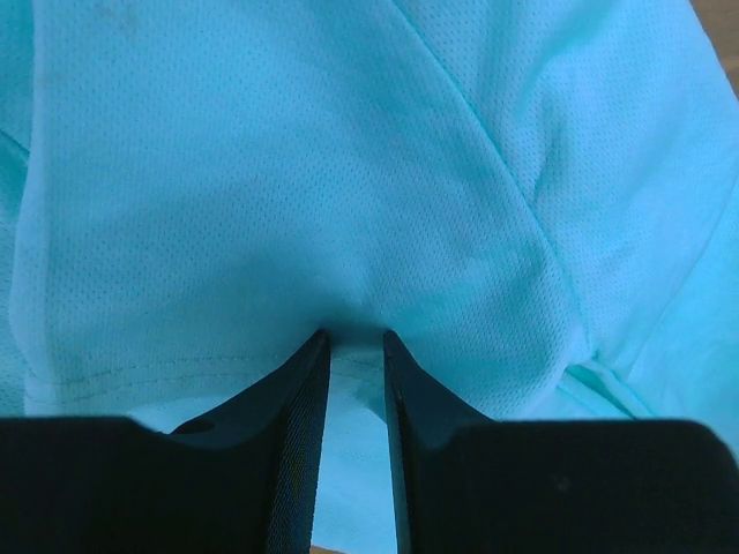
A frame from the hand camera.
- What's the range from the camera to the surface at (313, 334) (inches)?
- 5.4 in.
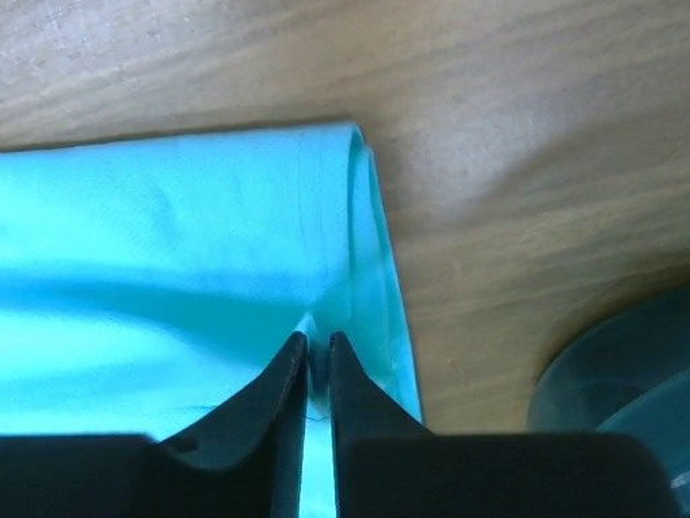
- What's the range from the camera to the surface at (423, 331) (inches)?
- 7.6 in.
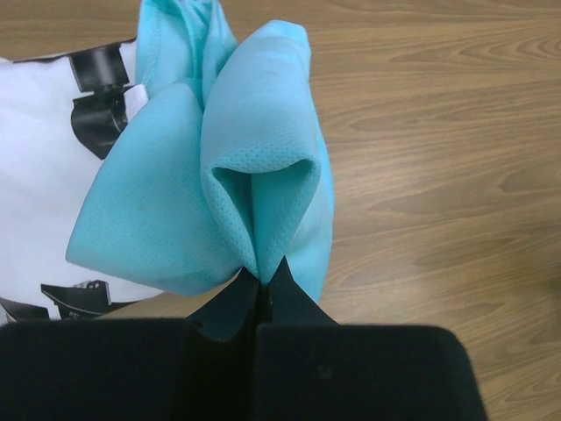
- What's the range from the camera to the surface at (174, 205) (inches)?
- 5.1 in.
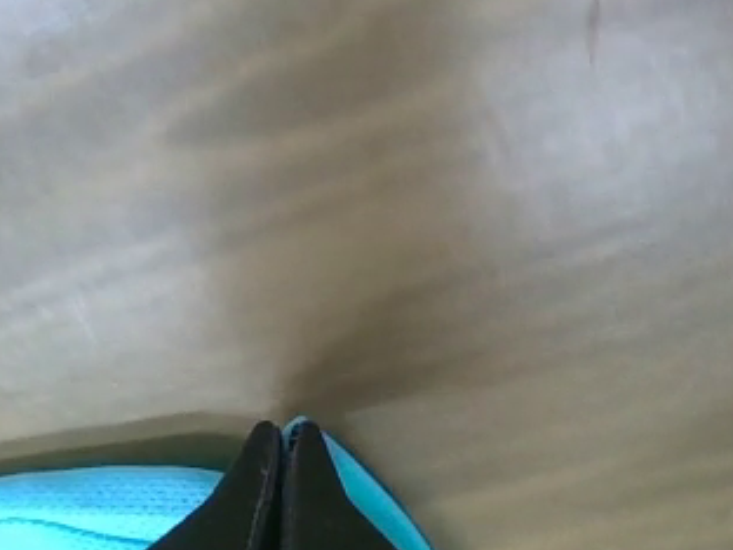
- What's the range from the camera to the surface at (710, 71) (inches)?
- 5.1 in.
